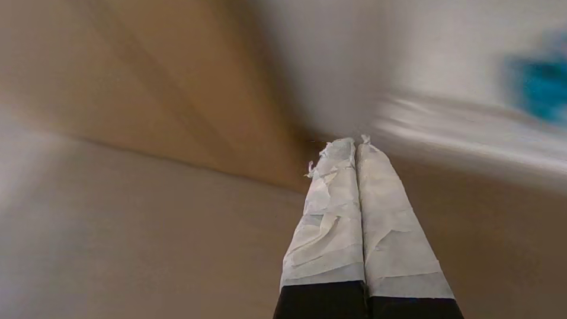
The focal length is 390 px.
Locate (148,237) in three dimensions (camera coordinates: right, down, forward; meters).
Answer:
(-0.275, 0.161, 0.808)

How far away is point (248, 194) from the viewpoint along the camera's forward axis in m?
0.799

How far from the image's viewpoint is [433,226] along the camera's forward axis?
67.4 centimetres

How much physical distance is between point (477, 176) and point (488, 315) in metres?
0.247

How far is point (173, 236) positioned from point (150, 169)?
0.593 feet

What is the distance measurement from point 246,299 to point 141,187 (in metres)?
0.355

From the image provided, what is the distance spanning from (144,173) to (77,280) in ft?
0.830

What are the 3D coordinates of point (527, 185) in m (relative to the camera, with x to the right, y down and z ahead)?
(0.444, 0.047, 0.660)

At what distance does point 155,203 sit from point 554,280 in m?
0.767

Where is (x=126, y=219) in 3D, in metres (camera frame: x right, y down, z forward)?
(-0.330, 0.127, 0.840)

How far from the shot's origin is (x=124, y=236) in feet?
2.694

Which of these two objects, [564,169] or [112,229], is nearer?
[564,169]

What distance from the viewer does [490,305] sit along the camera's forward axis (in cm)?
59.4

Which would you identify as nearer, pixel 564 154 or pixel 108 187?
pixel 564 154

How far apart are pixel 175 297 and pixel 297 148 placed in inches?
14.54

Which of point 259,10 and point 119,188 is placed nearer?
point 259,10

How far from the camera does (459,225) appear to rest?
663 millimetres

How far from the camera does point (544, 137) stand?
0.628 metres

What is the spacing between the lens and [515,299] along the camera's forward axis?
1.928ft

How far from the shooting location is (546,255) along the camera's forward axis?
604 millimetres

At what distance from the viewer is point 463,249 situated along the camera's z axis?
64.3cm
